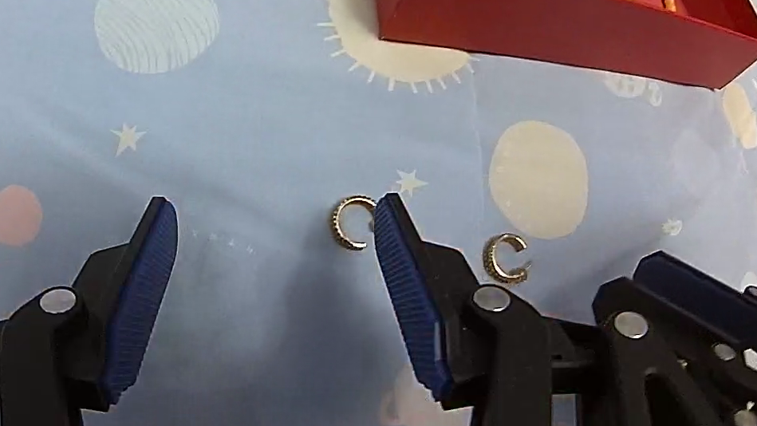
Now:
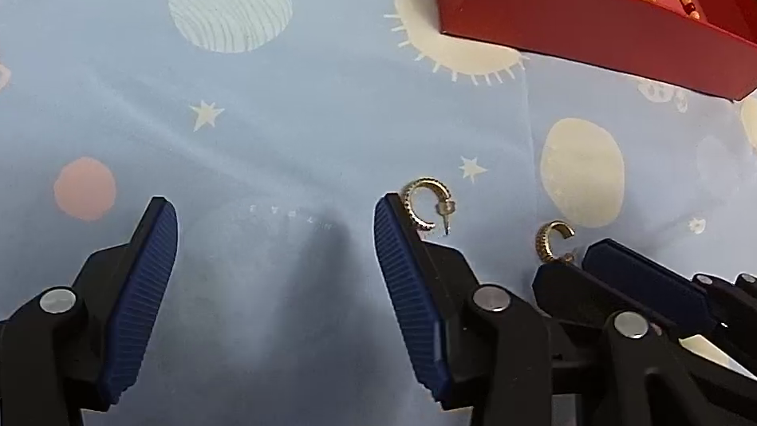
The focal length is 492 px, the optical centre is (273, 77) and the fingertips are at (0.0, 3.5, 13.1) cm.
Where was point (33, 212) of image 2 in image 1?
out of view
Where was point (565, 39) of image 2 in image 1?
[518, 37]
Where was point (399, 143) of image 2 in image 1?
[329, 159]
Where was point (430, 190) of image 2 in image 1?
[363, 208]
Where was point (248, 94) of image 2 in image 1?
[171, 115]
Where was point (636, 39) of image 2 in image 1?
[599, 32]
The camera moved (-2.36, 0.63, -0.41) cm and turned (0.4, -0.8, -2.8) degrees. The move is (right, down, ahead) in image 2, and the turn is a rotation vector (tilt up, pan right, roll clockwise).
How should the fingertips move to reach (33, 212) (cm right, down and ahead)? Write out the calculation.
Same point in image 1: out of view, so can't triangulate
Depth by eye ~ 13.0 cm
Right of the camera ~ -7.1 cm
Down from the camera ~ 4.0 cm
From the fingertips = (right, down, depth) - fingertips = (-7.1, 4.0, 13.0) - (0.0, 3.5, 13.1) = (-7.1, 0.5, -0.1) cm
Between the fingers? no
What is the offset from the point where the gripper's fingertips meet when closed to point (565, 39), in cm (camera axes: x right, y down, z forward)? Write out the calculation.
Same point in image 1: (518, 37)
Lens distortion: too large to triangulate
Depth by eye ~ 18.3 cm
Right of the camera ~ 12.5 cm
Down from the camera ~ -1.6 cm
From the fingertips = (right, down, depth) - fingertips = (12.5, -1.6, 18.3) - (0.0, 3.5, 13.1) = (12.5, -5.1, 5.2) cm
Between the fingers? no
